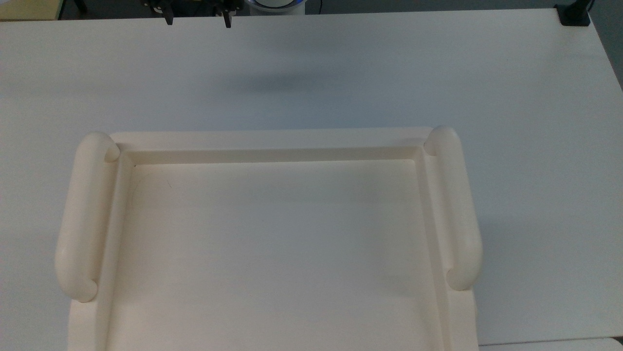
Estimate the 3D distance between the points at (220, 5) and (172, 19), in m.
0.102
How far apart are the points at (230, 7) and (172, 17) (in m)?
0.108
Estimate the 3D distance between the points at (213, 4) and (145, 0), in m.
0.103
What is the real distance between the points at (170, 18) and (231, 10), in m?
0.104
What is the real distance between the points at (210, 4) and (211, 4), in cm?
0.2
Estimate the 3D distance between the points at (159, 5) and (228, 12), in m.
0.102
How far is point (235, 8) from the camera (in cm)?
65.2
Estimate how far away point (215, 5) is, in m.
0.641
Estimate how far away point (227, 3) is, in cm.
65.6
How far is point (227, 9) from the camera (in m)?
0.655
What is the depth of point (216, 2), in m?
0.635
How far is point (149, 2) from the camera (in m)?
0.647
